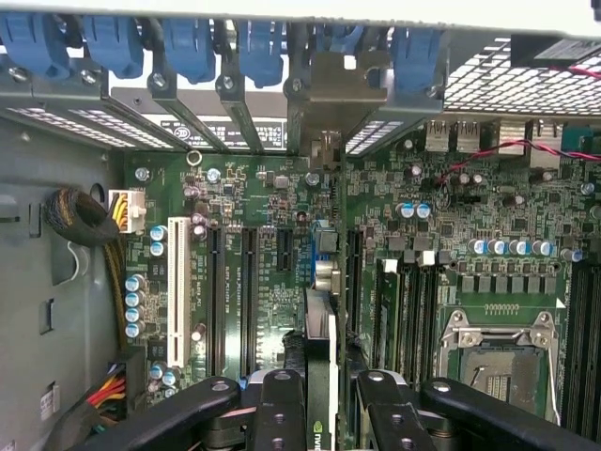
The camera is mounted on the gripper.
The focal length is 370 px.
camera depth of the gpu at (319, 352): 132 mm.
pixel (122, 217) distance to camera: 192 mm.
depth gap the CPU socket at (497, 352) vs pixel (74, 318): 47 mm.
camera range to pixel (390, 306): 224 mm.
3D dist the CPU socket at (497, 352) to the gpu at (319, 352): 155 mm.
shallower of pixel (121, 60) and pixel (384, 229): Pixel (121, 60).
